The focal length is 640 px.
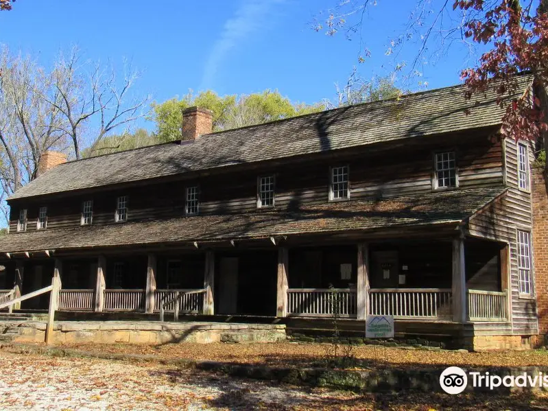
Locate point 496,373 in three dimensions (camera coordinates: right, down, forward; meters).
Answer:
(3.08, 2.33, 8.77)

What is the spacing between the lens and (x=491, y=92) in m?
19.7

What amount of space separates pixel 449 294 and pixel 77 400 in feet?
38.4

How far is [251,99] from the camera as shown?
56.7m

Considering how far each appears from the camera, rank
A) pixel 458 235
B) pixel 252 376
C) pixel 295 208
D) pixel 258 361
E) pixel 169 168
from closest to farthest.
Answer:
pixel 252 376 < pixel 258 361 < pixel 458 235 < pixel 295 208 < pixel 169 168

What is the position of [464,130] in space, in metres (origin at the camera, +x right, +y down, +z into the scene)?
(5.47, -2.14, 18.17)

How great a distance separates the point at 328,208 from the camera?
67.7 feet

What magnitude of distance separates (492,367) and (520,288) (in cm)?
903

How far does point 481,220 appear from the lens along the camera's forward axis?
54.3 feet

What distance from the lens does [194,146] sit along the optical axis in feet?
92.3

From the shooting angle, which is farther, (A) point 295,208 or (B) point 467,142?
(A) point 295,208

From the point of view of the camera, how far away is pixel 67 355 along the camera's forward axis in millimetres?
12346

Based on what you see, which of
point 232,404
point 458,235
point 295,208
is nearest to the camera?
point 232,404

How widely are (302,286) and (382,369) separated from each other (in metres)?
11.5

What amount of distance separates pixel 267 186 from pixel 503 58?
1251 cm

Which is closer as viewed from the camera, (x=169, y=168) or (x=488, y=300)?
(x=488, y=300)

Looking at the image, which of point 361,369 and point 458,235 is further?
point 458,235

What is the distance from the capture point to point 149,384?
9182 mm

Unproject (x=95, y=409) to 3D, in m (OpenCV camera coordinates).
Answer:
(-2.10, 2.40, 7.52)

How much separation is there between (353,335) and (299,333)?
1761 millimetres

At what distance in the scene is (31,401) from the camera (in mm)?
7949

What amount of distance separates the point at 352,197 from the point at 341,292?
3.81m

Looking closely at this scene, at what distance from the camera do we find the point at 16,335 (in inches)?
545
